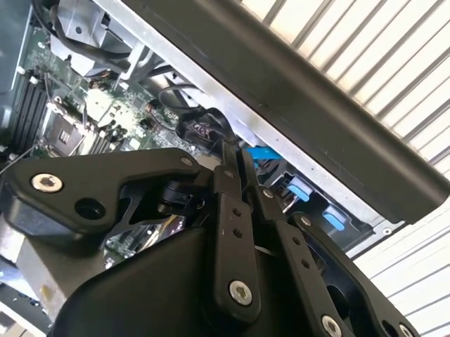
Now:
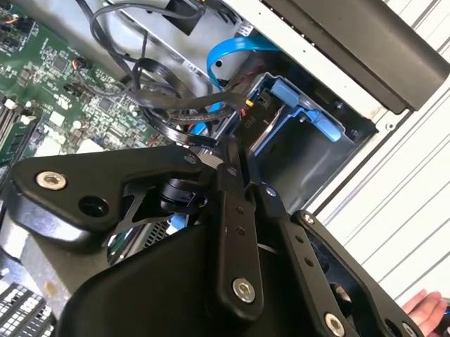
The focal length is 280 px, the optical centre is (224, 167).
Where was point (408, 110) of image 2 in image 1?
[403, 222]
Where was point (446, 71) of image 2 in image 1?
[445, 194]
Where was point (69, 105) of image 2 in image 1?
[144, 134]
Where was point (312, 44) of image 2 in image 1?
[320, 165]
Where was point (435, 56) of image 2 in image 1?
[436, 180]
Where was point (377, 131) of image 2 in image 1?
[374, 233]
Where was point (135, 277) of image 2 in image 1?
on the gripper
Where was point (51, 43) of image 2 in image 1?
[132, 87]
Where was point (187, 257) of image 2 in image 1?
on the gripper
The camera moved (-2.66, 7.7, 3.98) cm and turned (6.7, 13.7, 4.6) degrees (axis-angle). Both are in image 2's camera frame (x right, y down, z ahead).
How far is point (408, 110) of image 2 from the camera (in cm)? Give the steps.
Match in image 1: (403, 222)
Lens distortion: small
With the camera's turn undone = (403, 222) rotated by (-6.7, -13.7, -4.6) degrees = (328, 238)
Disparity in y = 238 − 110 = 128 px
Pixels from centre = 238 − 167 = 71 px
Depth = (focal length × move down − pixels from centre × move ahead) / disparity = (280 × 7.7 − 71 × 3.98) / 128 = (2156 − 282.58) / 128 = 1873.42 / 128 = 14.6 cm
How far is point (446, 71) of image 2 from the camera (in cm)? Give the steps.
Match in image 1: (445, 194)
Lens distortion: small
With the camera's turn undone = (445, 194) rotated by (-6.7, -13.7, -4.6) degrees = (357, 208)
Disparity in y = 208 − 71 = 137 px
Pixels from centre = 208 − 167 = 41 px
Depth = (focal length × move down − pixels from centre × move ahead) / disparity = (280 × 7.7 − 41 × 3.98) / 137 = (2156 − 163.18) / 137 = 1992.82 / 137 = 14.5 cm
